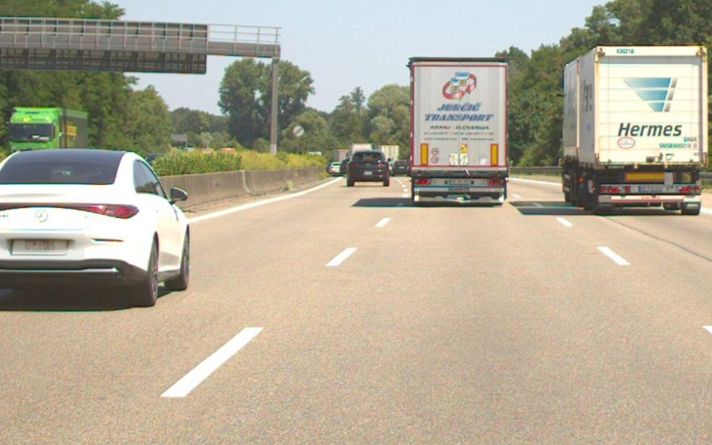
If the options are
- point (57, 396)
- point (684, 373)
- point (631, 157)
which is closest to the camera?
point (57, 396)

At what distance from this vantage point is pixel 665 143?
58.0 m

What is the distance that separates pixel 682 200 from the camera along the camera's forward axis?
191 feet

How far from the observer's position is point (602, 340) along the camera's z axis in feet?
71.8

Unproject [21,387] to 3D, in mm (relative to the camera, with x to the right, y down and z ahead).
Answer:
(-2224, 1089, 17723)

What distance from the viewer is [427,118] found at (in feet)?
221

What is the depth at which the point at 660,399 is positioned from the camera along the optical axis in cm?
1663

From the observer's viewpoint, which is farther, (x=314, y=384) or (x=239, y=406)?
(x=314, y=384)

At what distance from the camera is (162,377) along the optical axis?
18.4 metres

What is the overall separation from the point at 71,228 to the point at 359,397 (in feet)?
18.6

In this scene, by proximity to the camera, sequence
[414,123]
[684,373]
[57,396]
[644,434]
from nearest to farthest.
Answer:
1. [644,434]
2. [57,396]
3. [684,373]
4. [414,123]

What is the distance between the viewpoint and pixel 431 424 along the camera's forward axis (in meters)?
15.2

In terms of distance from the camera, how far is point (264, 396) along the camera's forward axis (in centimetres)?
1688

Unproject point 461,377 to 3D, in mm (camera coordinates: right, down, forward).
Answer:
(736, 1073, 18291)

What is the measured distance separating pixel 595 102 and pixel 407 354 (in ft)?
154

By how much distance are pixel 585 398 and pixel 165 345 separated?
532 cm

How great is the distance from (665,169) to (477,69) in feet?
33.1

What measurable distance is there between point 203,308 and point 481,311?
109 inches

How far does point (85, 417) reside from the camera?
51.4 ft

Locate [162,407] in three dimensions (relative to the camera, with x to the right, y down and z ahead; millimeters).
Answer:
(-1182, 1123, 16194)

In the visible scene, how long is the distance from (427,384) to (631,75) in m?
40.8

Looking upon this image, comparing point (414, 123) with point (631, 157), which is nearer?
point (631, 157)
